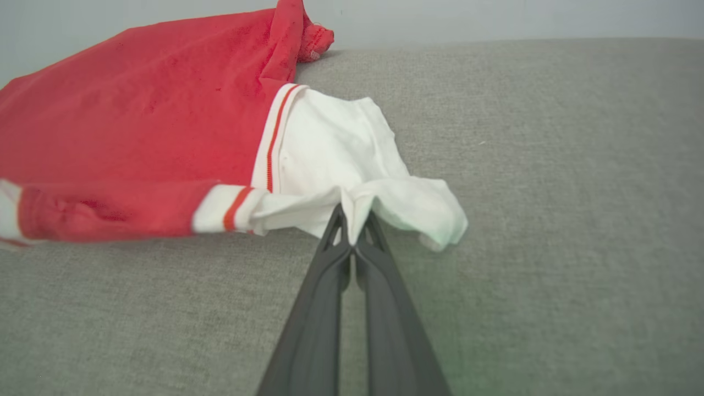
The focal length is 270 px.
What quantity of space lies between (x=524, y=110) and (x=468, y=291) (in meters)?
0.124

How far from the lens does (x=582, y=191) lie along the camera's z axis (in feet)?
0.430

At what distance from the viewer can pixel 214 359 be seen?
10.7cm

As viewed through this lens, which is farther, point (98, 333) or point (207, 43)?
point (207, 43)

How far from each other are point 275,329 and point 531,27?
0.450 metres

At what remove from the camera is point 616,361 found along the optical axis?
0.093 m

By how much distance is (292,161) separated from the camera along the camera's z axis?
5.59 inches

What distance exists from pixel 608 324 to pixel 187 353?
171 millimetres

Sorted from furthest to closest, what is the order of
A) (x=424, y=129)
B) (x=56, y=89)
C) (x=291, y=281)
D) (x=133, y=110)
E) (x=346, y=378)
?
1. (x=56, y=89)
2. (x=133, y=110)
3. (x=424, y=129)
4. (x=291, y=281)
5. (x=346, y=378)

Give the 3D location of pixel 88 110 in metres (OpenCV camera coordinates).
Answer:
(-0.215, -0.069, 0.211)

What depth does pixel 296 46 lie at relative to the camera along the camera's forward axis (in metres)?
0.220

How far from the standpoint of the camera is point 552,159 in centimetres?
14.3

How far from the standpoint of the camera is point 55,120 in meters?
0.211

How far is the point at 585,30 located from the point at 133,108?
520 mm

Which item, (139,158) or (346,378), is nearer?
(346,378)

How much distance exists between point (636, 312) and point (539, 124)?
10.6 centimetres

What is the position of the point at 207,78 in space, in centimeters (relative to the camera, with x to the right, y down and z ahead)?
(-11.5, -9.3, 21.3)

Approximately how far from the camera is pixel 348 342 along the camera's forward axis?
0.105 metres

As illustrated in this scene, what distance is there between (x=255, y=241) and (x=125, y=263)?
0.231 feet

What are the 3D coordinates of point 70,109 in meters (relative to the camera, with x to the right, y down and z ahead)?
(-0.236, -0.071, 0.215)

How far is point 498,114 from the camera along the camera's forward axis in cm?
16.5

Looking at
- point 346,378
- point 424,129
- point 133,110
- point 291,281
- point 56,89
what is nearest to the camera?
point 346,378

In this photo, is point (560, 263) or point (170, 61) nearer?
point (560, 263)
